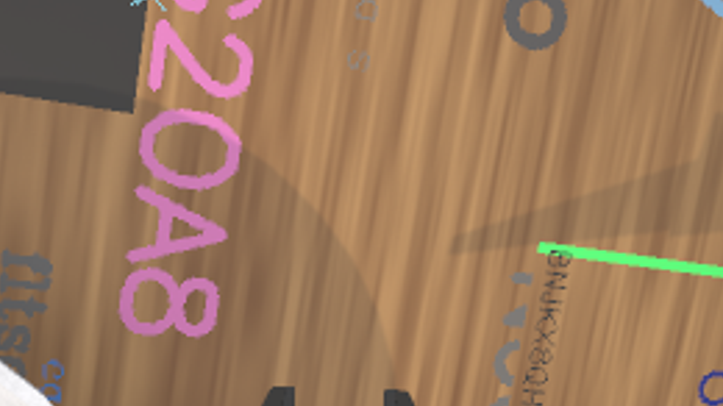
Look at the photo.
depth to the point at column 123, row 162:
17.2 cm
the point at column 457, row 282 depth:
19.7 cm
range the point at column 360, row 165 to the point at column 123, row 162:
6.2 cm
the point at column 212, row 226 range from camera:
17.9 cm
the point at column 212, row 226 → the point at column 457, row 282 length:
7.1 cm
viewer distance to the point at column 151, row 223:
17.5 cm
